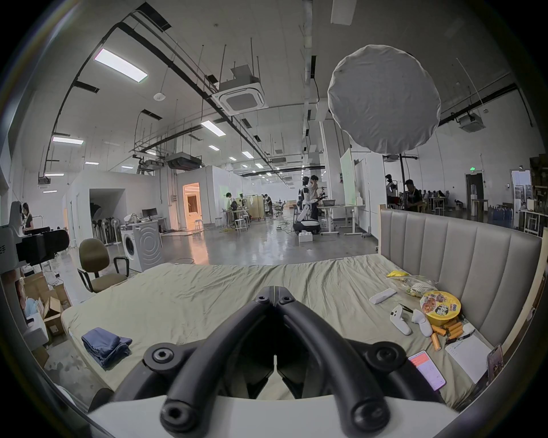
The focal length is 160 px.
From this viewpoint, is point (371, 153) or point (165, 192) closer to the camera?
point (371, 153)

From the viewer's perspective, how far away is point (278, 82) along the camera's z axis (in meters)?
4.389

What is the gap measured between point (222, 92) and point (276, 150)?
5.822 meters

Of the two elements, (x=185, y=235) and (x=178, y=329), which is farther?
(x=185, y=235)

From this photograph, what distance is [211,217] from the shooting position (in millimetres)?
7211

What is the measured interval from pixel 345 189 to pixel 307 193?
119.1 cm

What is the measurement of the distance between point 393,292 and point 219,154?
28.983 feet

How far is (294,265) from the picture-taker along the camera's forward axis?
3.708 ft

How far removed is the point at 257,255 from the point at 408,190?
12.895 feet

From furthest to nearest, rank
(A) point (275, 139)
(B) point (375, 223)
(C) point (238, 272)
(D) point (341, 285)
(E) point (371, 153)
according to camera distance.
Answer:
(A) point (275, 139) → (B) point (375, 223) → (E) point (371, 153) → (C) point (238, 272) → (D) point (341, 285)

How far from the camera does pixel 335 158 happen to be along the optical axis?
5668 millimetres

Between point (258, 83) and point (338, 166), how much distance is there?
429.9 centimetres

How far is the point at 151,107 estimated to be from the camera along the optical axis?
4.113 metres

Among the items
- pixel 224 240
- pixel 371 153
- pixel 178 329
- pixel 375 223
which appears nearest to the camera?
pixel 178 329

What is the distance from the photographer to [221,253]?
343.7 centimetres

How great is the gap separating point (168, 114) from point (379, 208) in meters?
7.736

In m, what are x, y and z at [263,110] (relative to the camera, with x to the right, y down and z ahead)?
(-0.472, -4.828, 6.133)

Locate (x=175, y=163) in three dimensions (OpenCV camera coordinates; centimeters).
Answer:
(-446.1, -252.8, 617.2)

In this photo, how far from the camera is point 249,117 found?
657.2 cm

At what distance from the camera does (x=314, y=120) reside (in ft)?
20.670

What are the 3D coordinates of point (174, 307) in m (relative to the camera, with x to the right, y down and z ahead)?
(-0.500, 0.443, 0.632)

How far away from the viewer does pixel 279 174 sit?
24.696 ft

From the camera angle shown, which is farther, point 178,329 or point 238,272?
point 238,272
